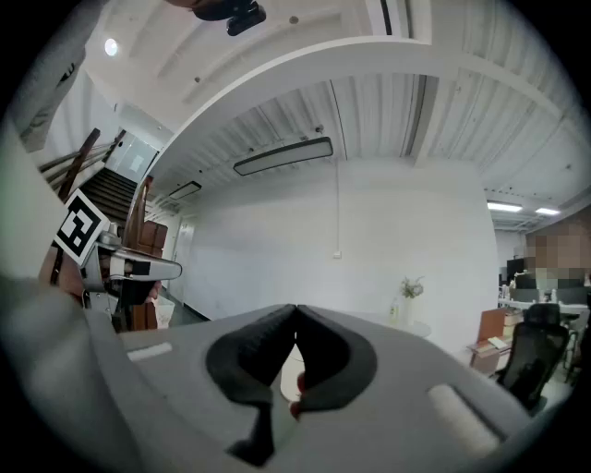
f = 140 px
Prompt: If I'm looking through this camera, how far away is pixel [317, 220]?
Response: 1.63 m

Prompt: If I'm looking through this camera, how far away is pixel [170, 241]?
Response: 3.23 m

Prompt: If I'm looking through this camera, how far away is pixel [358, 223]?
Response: 1.44 m

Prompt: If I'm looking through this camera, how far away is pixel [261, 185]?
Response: 2.17 m

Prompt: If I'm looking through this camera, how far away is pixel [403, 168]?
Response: 1.36 m

